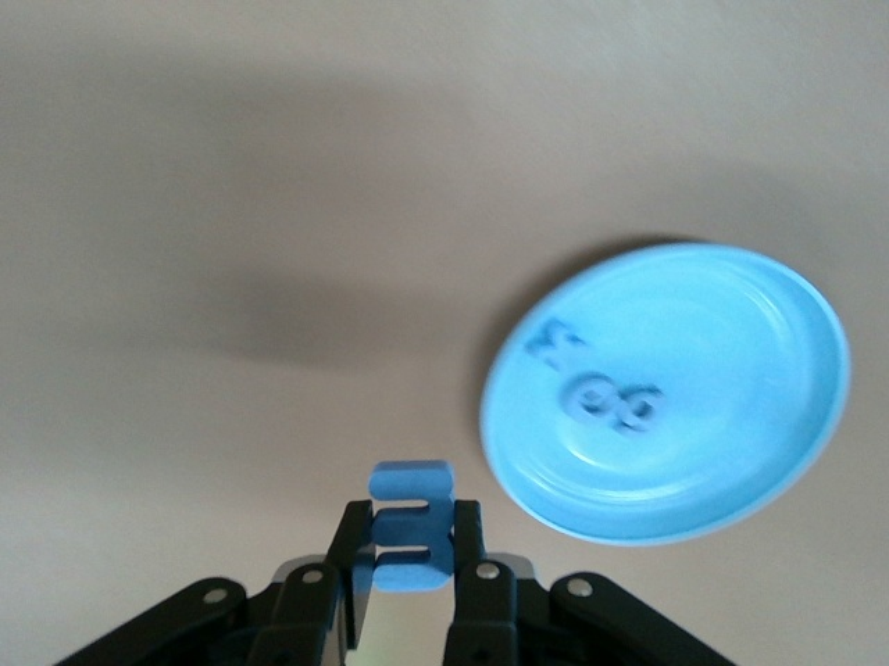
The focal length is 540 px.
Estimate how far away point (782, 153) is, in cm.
25.8
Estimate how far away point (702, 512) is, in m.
0.337
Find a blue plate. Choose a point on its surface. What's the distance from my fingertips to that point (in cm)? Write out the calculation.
Where the fingertips would meet: pixel (412, 530), depth ≈ 16.4 cm
Blue plate: pixel (664, 394), depth ≈ 31.5 cm
Ahead = object depth - fingertip depth = 31.5 - 16.4 = 15.1 cm
Right of the fingertips ≈ 13.8 cm
Down from the fingertips ≈ -2.5 cm
Distance = √(ahead² + right² + down²) = √(15.1² + 13.8² + (-2.5)²) = 20.6 cm
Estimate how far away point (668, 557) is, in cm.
38.1
